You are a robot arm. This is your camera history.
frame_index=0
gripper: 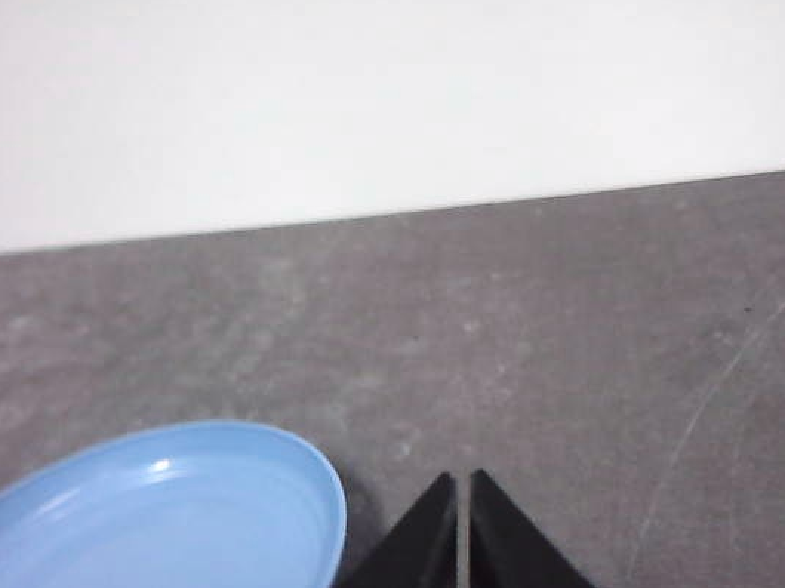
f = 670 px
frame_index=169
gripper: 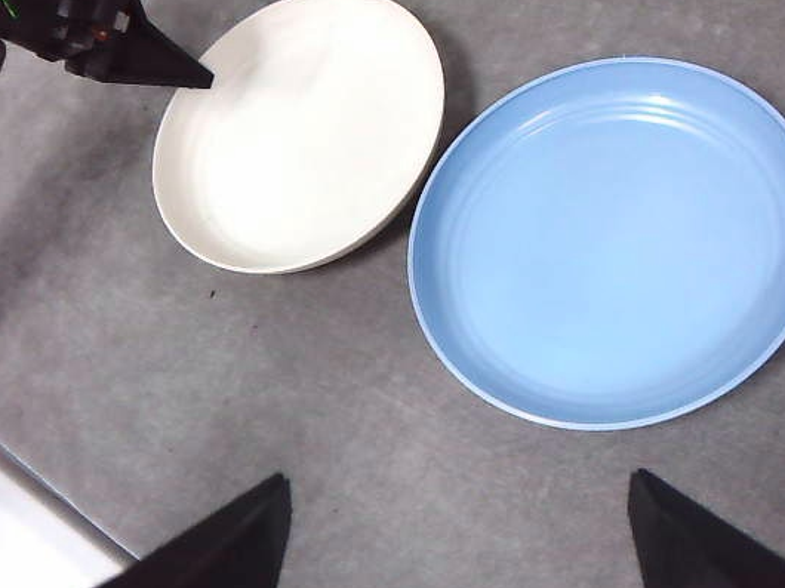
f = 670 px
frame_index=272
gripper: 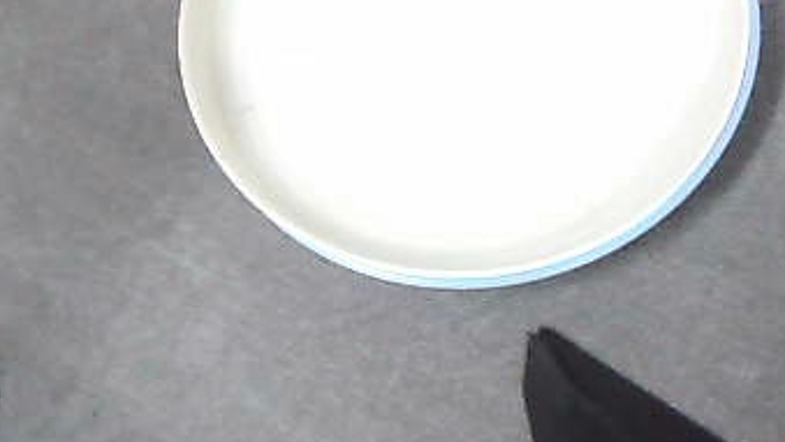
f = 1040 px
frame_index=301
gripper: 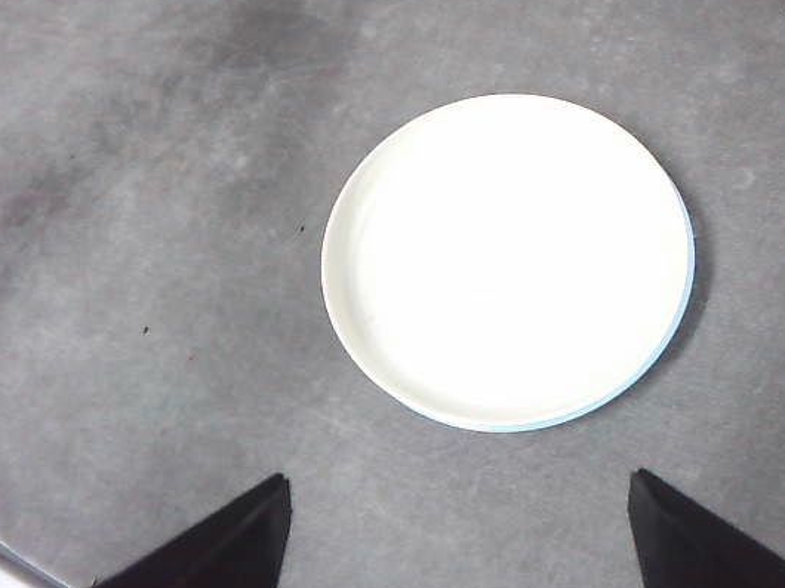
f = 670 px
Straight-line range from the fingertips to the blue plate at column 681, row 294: 0.255 m.
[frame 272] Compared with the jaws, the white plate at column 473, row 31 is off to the right.
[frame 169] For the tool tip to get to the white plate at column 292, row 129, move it 0.109 m left, 0.038 m up and 0.355 m forward.
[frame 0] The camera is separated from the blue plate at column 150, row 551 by 0.311 m.
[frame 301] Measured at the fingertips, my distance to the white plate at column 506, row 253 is 0.286 m.
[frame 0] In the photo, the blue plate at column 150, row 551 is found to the left of the gripper.
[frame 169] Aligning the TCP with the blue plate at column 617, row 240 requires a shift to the right.
